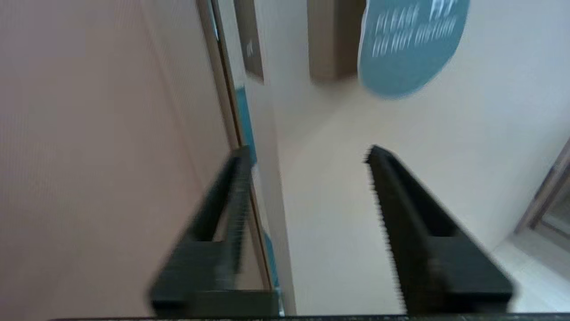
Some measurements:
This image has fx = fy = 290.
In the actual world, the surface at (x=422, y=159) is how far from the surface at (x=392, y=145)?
85 mm
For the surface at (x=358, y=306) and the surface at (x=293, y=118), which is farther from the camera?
the surface at (x=358, y=306)
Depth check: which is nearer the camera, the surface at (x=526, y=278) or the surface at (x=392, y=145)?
the surface at (x=392, y=145)
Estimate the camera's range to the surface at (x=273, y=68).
182 mm
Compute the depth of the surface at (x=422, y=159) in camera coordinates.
366 mm
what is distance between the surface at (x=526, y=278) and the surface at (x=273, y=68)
1152 mm
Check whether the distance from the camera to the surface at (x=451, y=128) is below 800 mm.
yep
